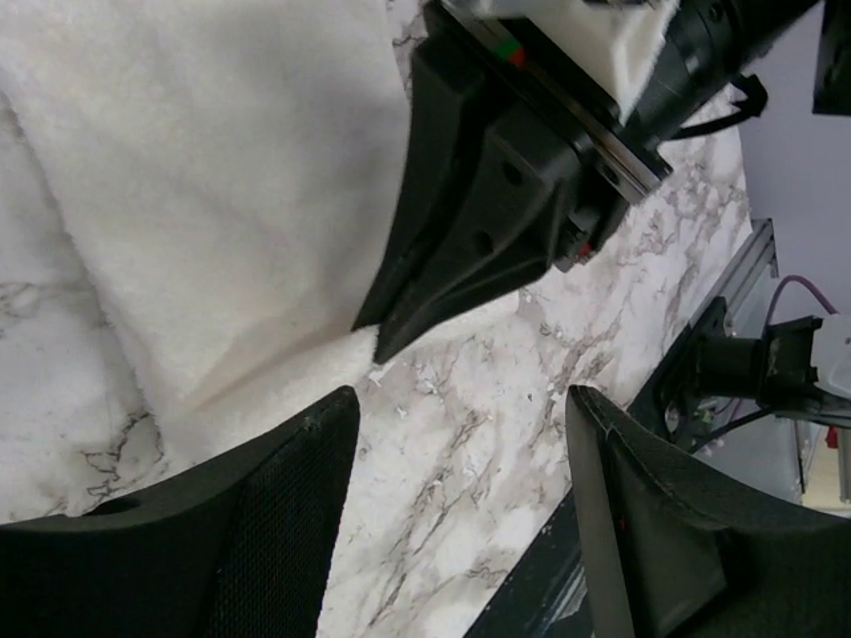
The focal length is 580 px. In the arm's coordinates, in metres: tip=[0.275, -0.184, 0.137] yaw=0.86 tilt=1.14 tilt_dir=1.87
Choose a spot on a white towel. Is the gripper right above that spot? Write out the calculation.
White towel: pixel (212, 112)
Where the gripper would land: (247, 375)
Offset right in the picture: about -0.013 m
Offset up in the picture: about 0.098 m
Picture right, in the arm's axes = (cos(yaw), sin(yaw)) = (cos(0.86), sin(0.86)) = (0.652, 0.758)
Picture up, in the arm's axes = (-sin(yaw), cos(yaw)) = (-0.758, 0.652)
Move = offset right * picture right + offset up * picture up = -0.013 * (0.652, 0.758) + 0.098 * (-0.758, 0.652) = (-0.083, 0.054) m
Goal = tip + move = (0.275, -0.184) + (-0.083, 0.054) = (0.192, -0.130) m
Length of the move = sqrt((-0.083)^2 + 0.054^2) = 0.099 m
Lined up (within 0.02 m)? 0.099 >= 0.02, so no
